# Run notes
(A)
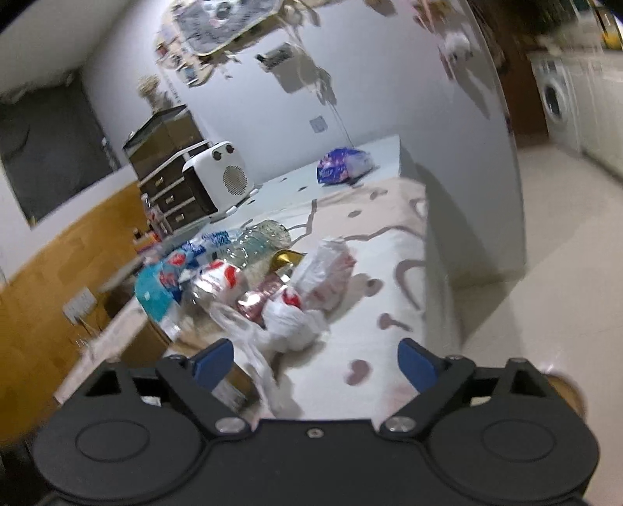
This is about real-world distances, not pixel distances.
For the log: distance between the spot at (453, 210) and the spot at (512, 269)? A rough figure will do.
~17 inches

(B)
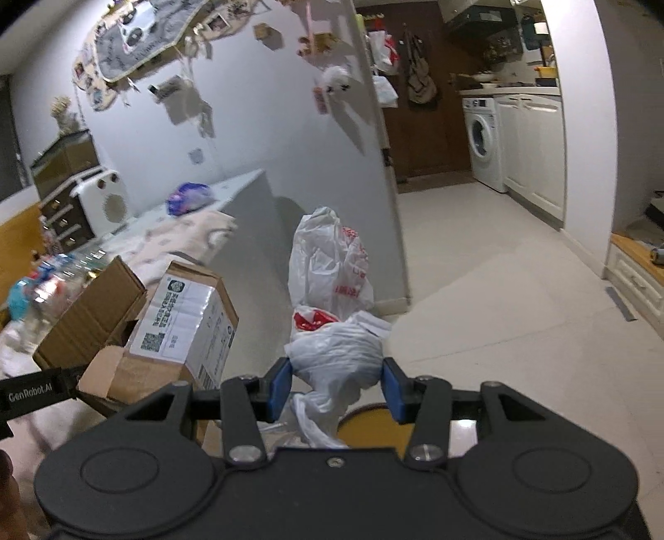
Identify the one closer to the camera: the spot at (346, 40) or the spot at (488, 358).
the spot at (346, 40)

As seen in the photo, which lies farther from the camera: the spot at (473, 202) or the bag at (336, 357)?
the spot at (473, 202)

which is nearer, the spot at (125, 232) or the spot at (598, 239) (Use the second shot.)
the spot at (125, 232)

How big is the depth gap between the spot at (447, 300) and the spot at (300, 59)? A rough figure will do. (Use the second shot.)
~21 inches

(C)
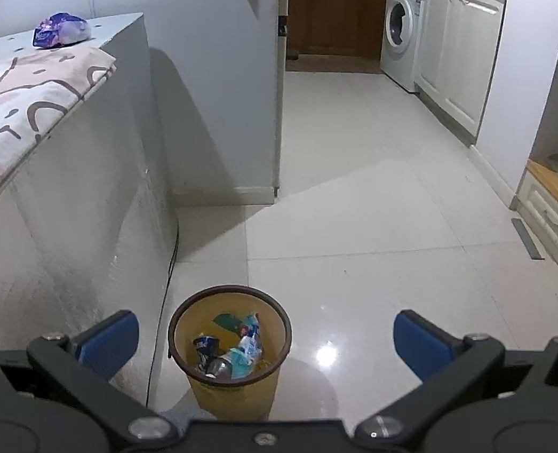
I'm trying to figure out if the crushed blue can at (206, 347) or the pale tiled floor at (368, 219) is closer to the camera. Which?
the crushed blue can

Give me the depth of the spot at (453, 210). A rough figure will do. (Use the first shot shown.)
~41 inches

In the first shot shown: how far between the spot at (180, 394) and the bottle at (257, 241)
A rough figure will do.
~13 inches

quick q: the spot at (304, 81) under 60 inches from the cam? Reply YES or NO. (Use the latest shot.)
NO

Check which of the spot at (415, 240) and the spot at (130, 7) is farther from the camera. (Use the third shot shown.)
the spot at (415, 240)

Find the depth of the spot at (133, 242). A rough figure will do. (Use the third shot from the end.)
~50 inches

